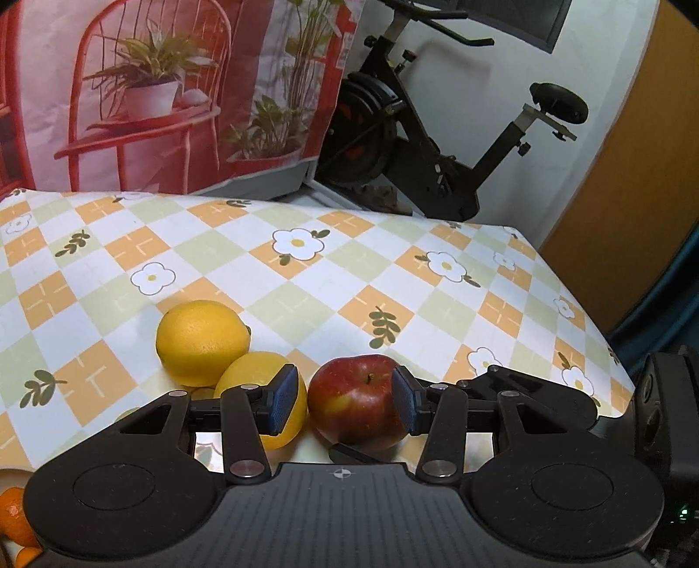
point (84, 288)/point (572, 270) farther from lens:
point (572, 270)
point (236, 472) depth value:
0.059 meters
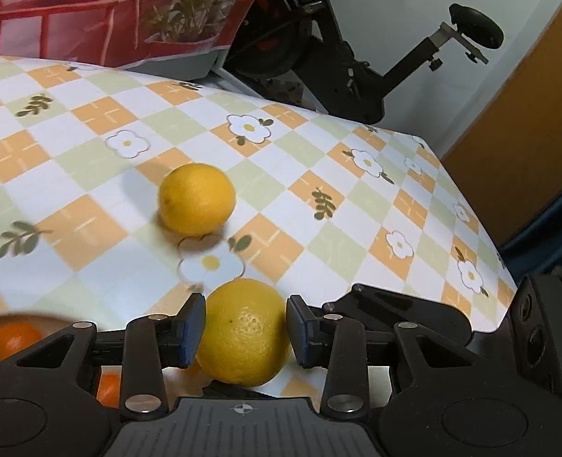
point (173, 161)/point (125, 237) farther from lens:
point (173, 161)
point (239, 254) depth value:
0.284 meters
